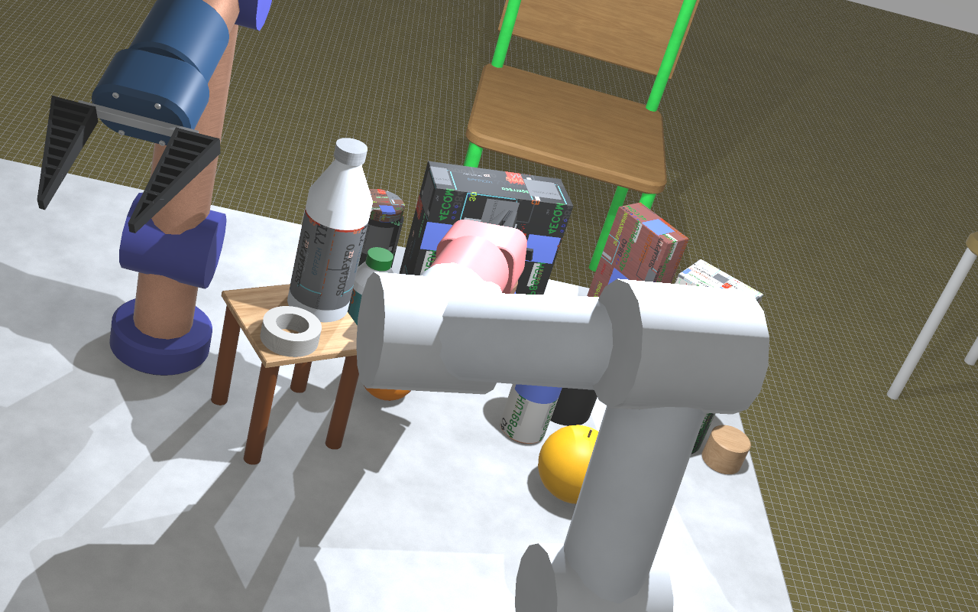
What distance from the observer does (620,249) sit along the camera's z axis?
4.942 feet

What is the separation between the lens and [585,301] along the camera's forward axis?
0.936 meters

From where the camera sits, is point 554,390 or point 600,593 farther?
point 554,390

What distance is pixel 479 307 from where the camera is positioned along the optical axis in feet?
3.172

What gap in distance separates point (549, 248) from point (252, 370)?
1.220ft

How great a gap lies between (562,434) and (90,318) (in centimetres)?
53.7

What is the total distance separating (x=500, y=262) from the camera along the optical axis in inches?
44.13

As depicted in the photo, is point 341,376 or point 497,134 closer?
point 341,376

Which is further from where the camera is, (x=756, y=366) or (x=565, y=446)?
(x=565, y=446)

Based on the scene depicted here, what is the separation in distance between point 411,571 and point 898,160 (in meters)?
3.601

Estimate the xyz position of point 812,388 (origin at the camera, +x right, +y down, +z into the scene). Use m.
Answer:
(0.779, 0.198, 2.937)

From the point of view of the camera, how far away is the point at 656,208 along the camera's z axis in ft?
11.556

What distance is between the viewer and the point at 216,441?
1240mm

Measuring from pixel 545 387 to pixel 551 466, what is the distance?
0.093 metres

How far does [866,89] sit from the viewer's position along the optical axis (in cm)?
488.5

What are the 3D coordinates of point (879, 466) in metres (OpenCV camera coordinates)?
(0.877, 0.359, 2.739)

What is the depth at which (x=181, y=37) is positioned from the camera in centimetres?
98.0
